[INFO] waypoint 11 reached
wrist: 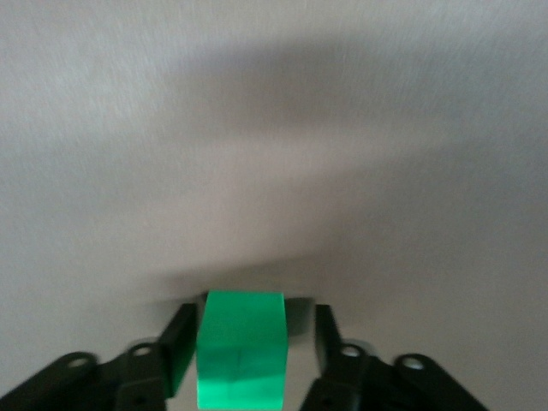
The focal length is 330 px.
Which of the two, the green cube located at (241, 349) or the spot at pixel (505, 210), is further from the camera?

The spot at pixel (505, 210).

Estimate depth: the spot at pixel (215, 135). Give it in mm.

127 mm.

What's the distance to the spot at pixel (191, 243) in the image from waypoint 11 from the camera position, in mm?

142 mm.

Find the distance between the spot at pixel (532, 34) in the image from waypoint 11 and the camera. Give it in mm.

118 mm.

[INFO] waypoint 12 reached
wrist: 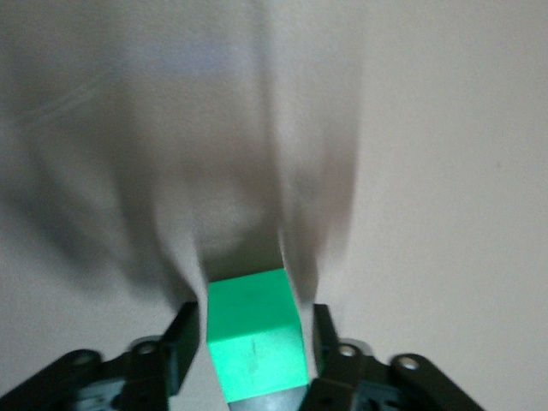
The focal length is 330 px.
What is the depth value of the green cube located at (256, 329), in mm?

124 mm.

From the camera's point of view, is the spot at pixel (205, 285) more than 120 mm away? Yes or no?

Yes.

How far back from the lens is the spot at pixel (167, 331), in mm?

131 mm.

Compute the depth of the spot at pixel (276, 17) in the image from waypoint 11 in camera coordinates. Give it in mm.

114 mm.

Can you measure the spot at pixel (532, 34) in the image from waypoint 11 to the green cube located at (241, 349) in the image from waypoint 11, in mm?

154 mm.

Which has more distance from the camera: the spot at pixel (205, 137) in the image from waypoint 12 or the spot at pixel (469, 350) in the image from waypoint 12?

The spot at pixel (469, 350) in the image from waypoint 12.

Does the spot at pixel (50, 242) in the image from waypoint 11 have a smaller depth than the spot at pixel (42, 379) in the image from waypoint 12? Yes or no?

No.

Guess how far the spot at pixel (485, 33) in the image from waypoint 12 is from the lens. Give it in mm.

122 mm.

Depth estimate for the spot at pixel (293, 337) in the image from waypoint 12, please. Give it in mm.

125 mm.

